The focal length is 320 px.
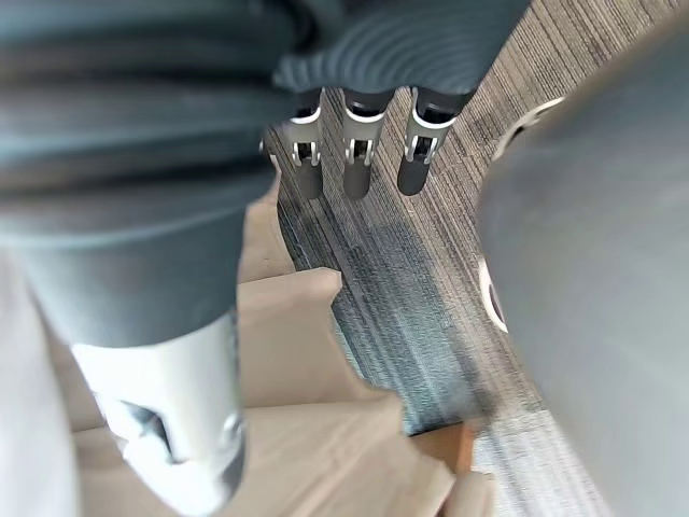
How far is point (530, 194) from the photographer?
10.4 centimetres

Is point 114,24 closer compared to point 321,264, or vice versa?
point 114,24

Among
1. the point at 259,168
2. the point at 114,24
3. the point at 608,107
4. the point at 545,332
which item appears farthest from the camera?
the point at 545,332

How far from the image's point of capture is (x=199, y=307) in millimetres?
65

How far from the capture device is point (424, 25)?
64 mm

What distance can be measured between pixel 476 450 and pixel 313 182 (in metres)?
0.669

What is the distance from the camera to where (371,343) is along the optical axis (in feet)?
2.255

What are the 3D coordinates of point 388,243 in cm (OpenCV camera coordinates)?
(10.5, -5.5, 65.4)

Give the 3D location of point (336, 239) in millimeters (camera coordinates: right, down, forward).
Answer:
(1, -68, 696)

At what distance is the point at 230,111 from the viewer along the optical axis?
0.052m

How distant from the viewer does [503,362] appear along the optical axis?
0.592 metres

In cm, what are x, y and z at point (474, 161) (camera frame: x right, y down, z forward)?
(24.7, -19.7, 57.9)

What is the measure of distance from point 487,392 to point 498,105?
516mm

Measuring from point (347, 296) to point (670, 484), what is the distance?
623mm

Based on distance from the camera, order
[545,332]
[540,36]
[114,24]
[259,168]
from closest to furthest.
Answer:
1. [114,24]
2. [259,168]
3. [545,332]
4. [540,36]

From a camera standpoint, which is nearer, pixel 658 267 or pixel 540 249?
pixel 658 267

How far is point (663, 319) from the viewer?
0.245ft

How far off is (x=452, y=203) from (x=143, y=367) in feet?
2.001

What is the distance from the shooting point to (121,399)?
0.069 m

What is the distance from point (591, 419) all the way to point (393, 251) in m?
0.563

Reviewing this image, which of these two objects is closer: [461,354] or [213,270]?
[213,270]

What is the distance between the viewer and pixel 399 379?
671 mm
